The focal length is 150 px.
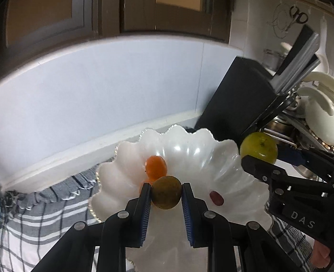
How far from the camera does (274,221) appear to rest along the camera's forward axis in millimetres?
197

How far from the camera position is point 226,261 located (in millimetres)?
40

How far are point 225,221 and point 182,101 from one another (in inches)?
12.96

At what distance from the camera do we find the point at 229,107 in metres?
0.275

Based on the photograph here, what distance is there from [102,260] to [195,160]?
276 millimetres

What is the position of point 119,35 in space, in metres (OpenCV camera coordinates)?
(-0.100, -0.215, 0.247)

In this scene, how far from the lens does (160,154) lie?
0.298 meters

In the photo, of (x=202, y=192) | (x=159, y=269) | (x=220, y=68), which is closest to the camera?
(x=159, y=269)

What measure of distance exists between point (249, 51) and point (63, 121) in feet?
1.806

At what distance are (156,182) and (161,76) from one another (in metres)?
0.244

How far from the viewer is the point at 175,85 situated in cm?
32.7

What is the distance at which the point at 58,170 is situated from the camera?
248 mm

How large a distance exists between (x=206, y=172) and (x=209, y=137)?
7.3cm

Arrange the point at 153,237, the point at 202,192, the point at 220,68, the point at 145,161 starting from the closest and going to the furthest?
the point at 153,237
the point at 202,192
the point at 145,161
the point at 220,68

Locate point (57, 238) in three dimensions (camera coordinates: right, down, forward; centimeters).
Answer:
(-20.1, 17.8, 15.9)

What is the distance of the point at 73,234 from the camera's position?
0.052 metres

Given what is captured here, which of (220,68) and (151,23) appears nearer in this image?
(151,23)

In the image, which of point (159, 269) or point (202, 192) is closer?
point (159, 269)

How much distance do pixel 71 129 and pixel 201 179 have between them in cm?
27.7

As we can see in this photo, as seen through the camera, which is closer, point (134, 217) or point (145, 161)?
point (134, 217)

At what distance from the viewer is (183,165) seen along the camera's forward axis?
0.301 m

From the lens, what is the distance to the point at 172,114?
374 millimetres

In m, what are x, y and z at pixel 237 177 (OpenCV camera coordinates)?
(0.135, 0.076, 0.251)
